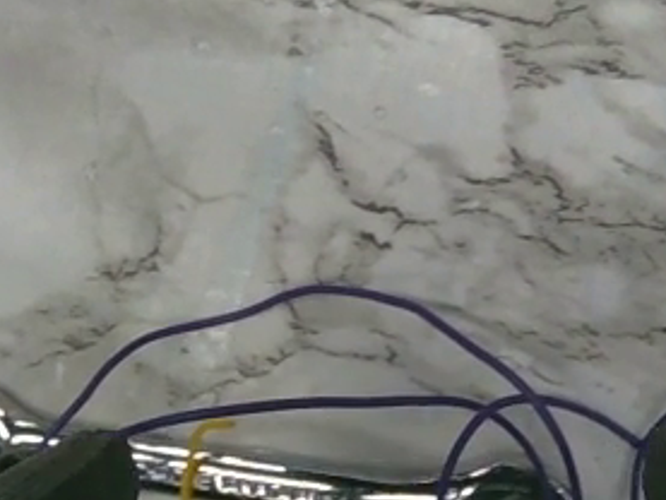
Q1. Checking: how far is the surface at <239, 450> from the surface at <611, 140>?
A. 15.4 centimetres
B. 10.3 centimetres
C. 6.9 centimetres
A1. B

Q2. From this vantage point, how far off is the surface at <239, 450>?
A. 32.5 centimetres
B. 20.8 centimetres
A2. B

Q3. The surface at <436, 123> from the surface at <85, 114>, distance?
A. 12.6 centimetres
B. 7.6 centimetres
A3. B

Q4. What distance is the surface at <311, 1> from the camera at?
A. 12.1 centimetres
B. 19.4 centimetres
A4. B

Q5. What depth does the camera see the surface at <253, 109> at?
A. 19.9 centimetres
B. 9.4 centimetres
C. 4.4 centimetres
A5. A

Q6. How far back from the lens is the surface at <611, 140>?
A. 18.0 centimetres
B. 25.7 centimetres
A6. A

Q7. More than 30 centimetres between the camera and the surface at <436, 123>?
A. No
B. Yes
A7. A

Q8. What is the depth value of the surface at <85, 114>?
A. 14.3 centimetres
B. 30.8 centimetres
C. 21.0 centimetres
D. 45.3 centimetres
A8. C

